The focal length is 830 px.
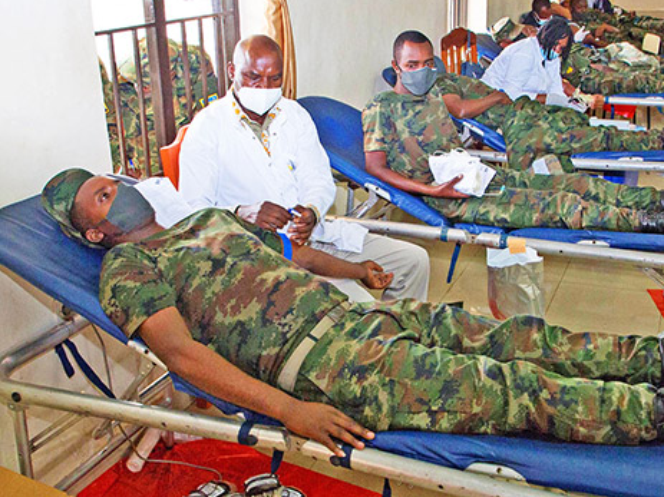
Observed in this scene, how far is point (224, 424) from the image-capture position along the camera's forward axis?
1.82 meters

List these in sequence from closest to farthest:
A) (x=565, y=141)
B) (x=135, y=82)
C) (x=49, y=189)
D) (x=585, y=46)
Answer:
(x=49, y=189) → (x=135, y=82) → (x=565, y=141) → (x=585, y=46)

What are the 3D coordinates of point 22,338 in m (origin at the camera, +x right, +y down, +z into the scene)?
(-0.85, 0.25, 2.32)

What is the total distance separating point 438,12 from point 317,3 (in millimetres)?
2041

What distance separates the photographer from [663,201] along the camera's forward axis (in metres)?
3.06

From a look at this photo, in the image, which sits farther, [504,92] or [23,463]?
[504,92]

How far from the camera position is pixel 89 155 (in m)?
2.48

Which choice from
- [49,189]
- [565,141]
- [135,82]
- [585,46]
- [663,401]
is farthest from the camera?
[585,46]

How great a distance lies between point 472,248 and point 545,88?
1273mm

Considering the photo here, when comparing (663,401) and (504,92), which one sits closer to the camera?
(663,401)

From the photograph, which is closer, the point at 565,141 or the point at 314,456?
the point at 314,456

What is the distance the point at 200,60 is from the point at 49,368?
65.8 inches

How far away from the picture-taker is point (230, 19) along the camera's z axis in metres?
3.69

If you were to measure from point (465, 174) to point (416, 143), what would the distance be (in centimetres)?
44

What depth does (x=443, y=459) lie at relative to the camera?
170 centimetres

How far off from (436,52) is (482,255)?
7.56 ft

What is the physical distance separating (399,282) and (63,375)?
117 centimetres

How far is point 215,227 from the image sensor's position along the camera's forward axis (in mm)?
2153

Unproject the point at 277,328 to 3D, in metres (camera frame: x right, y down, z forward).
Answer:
(-0.13, 0.19, 1.97)

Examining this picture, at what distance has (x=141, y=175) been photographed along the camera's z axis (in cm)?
331

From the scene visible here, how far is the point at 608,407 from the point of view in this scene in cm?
170

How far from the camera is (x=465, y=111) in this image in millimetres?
4342

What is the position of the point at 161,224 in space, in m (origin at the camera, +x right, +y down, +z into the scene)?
(-0.46, -0.07, 2.29)
